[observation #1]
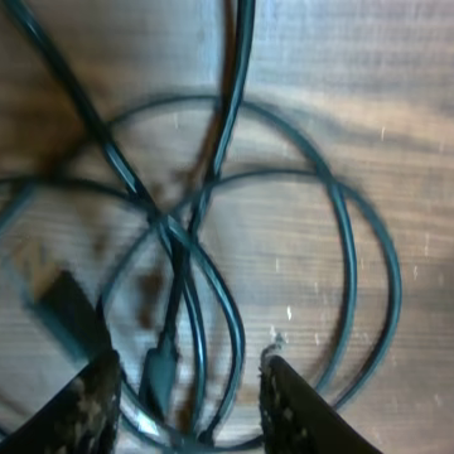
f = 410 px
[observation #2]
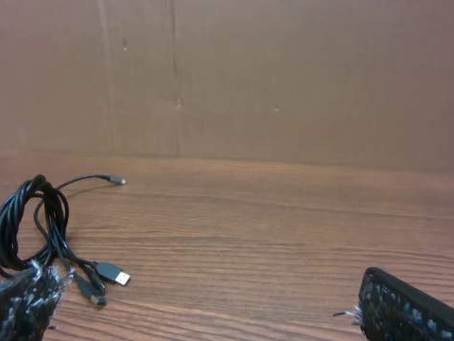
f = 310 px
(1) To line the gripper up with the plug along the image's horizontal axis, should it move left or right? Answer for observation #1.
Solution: Left
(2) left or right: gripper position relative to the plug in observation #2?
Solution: Right
